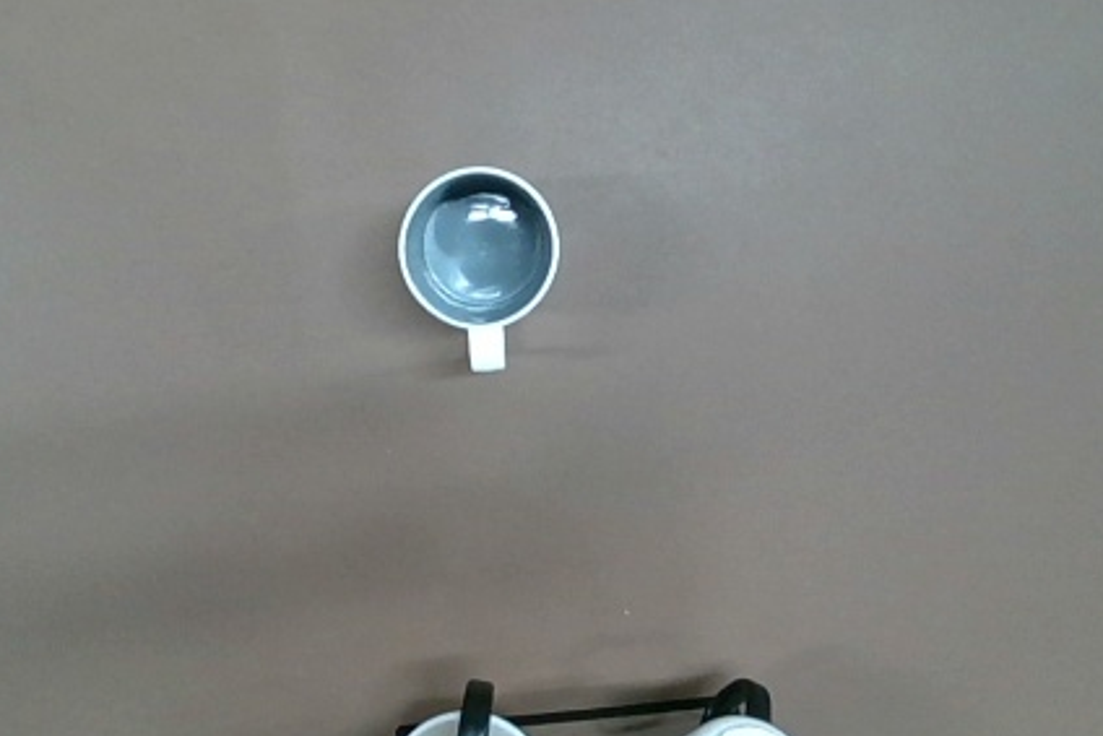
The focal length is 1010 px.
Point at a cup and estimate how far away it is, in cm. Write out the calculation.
Location: (477, 232)
Endpoints: (404, 221), (540, 298)
Apparent size = √((540 − 404)² + (298 − 221)²) = 156 px
True size ≈ 8.6 cm
Distance from the camera = focal length × true size / apparent size = 1010 × 8.6 / 156 = 55.7 cm
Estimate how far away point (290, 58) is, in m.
0.589
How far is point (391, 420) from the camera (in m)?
0.626
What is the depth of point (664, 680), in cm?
65.3
